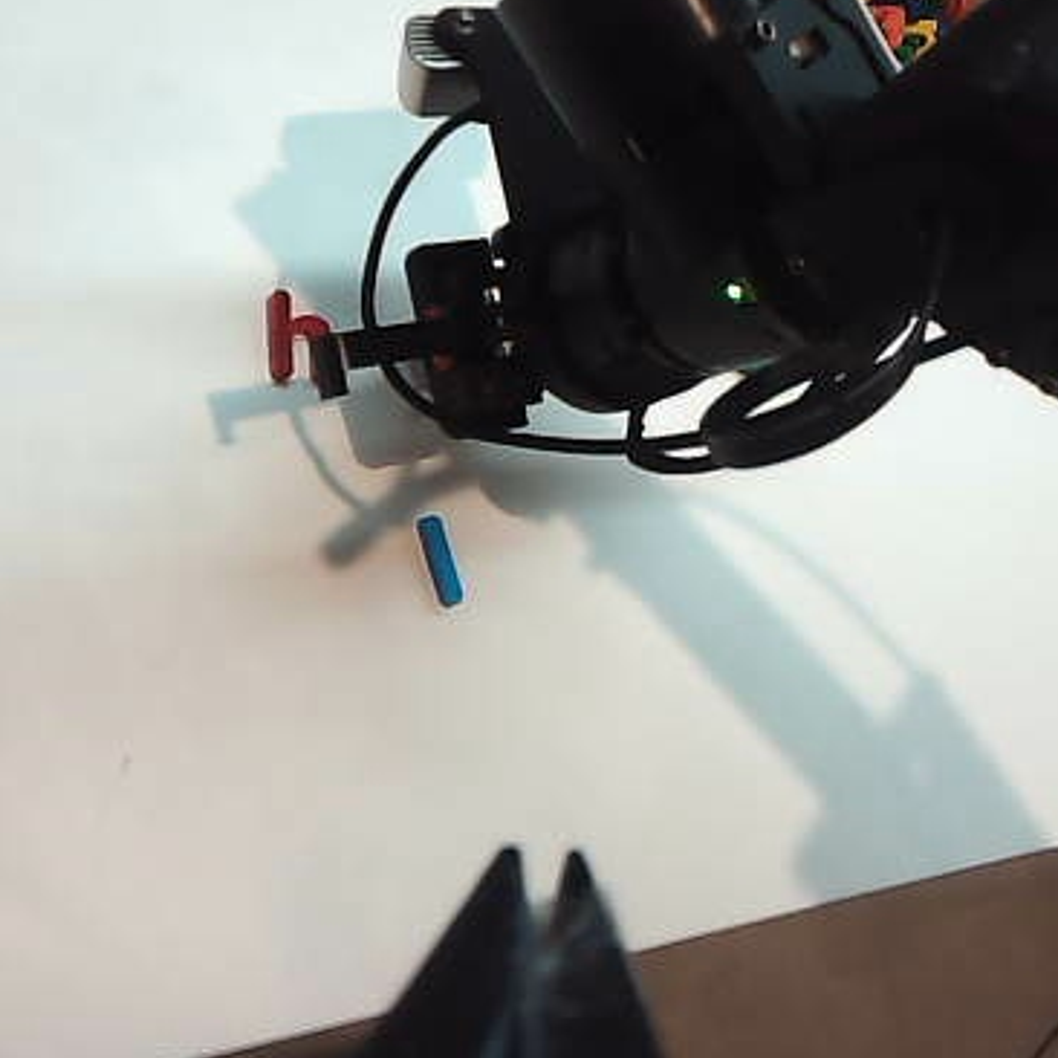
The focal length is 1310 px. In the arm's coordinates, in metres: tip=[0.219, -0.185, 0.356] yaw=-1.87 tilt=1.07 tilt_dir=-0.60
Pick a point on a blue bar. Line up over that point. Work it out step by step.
Blue bar: at (437, 559)
Where the gripper would land: (23, 1015)
Offset right in the image ≈ 0.096 m
Offset up in the image ≈ 0.144 m
Image right, in the arm's axes = (cos(yaw), sin(yaw)) = (cos(-1.87), sin(-1.87)) = (-0.295, -0.956)
Image up, in the arm's axes = (-sin(yaw), cos(yaw)) = (0.956, -0.295)
Move = offset right × image right + offset up × image up = 0.096 × (-0.295, -0.956) + 0.144 × (0.956, -0.295) = (0.109, -0.134) m
Goal = tip + move = (0.219, -0.185) + (0.109, -0.134) = (0.328, -0.319) m
Distance to move = √(0.109² + (-0.134)²) = 0.173 m
Lined up before moving (within 0.02 m)? 0.173 ≥ 0.02, so no
